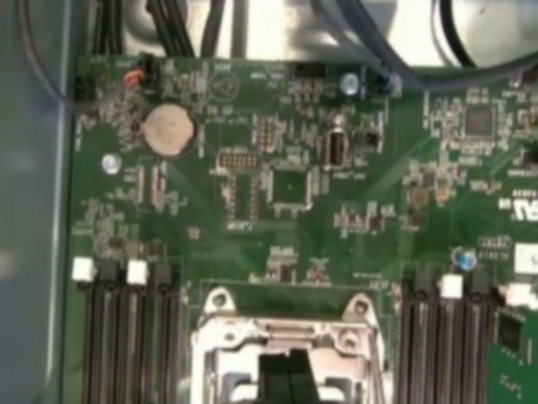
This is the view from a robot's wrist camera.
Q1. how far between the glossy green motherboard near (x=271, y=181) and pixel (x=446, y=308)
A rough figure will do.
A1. 83 mm.

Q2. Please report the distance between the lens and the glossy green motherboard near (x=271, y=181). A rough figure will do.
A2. 195 mm.

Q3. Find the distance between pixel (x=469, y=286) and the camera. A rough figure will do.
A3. 179 mm.

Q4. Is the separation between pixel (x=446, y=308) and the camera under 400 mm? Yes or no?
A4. Yes.

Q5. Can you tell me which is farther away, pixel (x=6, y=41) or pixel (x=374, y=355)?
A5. Pixel (x=374, y=355).

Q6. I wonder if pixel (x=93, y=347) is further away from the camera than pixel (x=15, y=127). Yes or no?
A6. Yes.

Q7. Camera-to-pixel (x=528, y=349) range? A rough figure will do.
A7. 171 mm.

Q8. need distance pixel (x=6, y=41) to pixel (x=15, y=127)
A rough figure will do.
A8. 27 mm.

